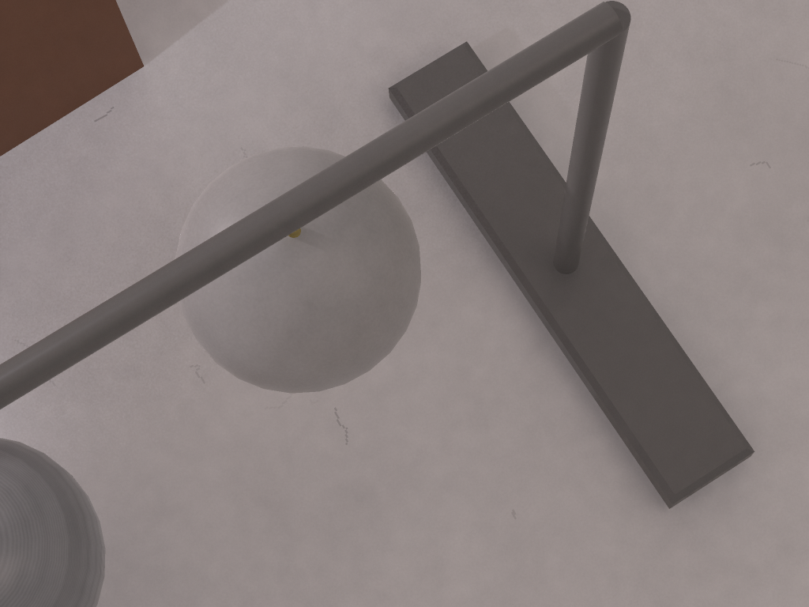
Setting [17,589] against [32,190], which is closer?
[17,589]

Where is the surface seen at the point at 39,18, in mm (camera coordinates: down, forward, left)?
(-84, 521, 107)

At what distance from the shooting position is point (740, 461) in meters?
0.538

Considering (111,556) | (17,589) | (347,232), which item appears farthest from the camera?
(111,556)

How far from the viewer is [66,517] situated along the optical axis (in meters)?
0.451

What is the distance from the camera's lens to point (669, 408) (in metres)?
0.537

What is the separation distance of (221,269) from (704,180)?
0.806 feet

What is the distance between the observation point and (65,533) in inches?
17.64

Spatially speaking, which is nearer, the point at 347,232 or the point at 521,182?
the point at 347,232

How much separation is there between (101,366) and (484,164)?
137mm

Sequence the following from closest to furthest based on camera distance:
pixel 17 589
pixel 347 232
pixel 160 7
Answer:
pixel 347 232 < pixel 17 589 < pixel 160 7

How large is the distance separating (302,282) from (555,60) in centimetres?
7.2

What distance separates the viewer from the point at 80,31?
541 millimetres

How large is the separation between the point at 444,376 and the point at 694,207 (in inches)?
3.83

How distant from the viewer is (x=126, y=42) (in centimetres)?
56.4

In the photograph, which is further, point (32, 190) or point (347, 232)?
point (32, 190)

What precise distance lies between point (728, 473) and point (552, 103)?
5.21 inches

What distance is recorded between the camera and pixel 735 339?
1.819 feet

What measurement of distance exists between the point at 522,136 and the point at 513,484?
11.0 centimetres

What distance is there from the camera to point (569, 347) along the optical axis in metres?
0.544

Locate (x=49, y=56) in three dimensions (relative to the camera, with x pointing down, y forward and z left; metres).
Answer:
(-0.076, 0.543, 0.109)

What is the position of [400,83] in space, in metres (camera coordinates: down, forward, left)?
(-0.071, 0.569, 0.001)

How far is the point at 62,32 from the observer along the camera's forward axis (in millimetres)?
535
